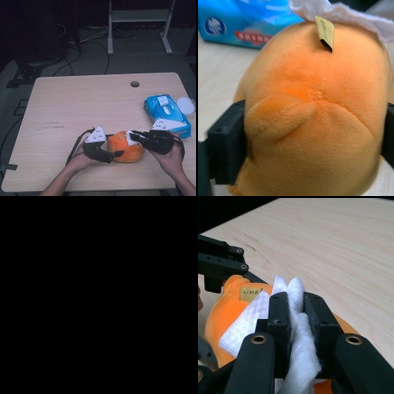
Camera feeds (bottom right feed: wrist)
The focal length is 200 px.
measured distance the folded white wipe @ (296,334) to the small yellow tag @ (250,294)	5.4 centimetres.
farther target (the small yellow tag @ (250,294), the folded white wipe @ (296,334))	The small yellow tag.
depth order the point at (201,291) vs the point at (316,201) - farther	The point at (316,201).
